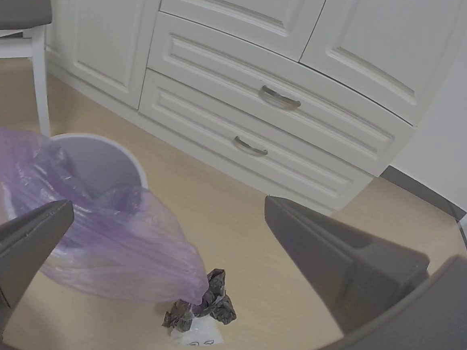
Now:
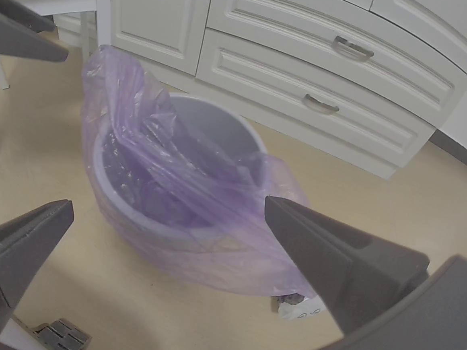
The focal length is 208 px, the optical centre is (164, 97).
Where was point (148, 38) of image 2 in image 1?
[99, 71]
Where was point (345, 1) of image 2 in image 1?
[273, 53]
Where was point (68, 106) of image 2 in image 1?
[21, 126]
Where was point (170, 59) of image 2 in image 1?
[117, 92]
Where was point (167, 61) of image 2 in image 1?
[114, 93]
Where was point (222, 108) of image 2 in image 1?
[123, 152]
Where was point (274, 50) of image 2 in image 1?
[205, 93]
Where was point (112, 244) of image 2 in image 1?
hidden
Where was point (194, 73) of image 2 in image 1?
[137, 107]
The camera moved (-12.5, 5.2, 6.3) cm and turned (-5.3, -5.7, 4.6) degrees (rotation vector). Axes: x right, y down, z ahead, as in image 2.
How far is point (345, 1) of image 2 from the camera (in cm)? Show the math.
Same point in image 1: (273, 53)
Lens distortion: too large to triangulate
Depth by eye ≈ 36.6 cm
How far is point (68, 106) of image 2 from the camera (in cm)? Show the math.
Same point in image 1: (21, 126)
Lens distortion: too large to triangulate
Depth by eye ≈ 64.7 cm
